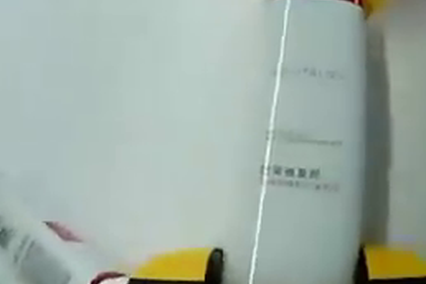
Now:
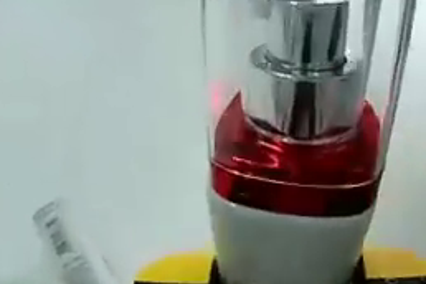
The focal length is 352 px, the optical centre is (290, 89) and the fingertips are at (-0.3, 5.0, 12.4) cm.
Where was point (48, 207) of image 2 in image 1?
out of view
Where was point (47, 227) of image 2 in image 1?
out of view
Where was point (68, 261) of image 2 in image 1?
[16, 251]
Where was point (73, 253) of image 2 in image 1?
[17, 238]
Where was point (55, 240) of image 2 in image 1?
out of view
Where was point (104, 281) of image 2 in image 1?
[62, 257]
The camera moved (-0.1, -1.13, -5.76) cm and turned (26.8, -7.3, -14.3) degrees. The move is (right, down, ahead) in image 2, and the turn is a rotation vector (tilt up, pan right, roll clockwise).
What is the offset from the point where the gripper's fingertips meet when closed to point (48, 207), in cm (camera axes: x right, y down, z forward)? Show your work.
Same point in image 1: out of view, so can't triangulate
Depth by eye ≈ 15.6 cm
Right of the camera ≈ -13.7 cm
Down from the camera ≈ 6.6 cm
Offset = (right, down, depth) − fingertips = (-13.7, 6.6, 15.6) − (-0.3, 5.0, 12.4) = (-13.4, 1.6, 3.2) cm
Between the fingers? no
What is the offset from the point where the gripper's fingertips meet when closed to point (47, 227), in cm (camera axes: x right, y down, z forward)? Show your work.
Same point in image 1: out of view, so can't triangulate
Depth by eye ≈ 14.4 cm
Right of the camera ≈ -13.0 cm
Down from the camera ≈ 7.3 cm
Offset = (right, down, depth) − fingertips = (-13.0, 7.3, 14.4) − (-0.3, 5.0, 12.4) = (-12.7, 2.3, 2.0) cm
Between the fingers? no
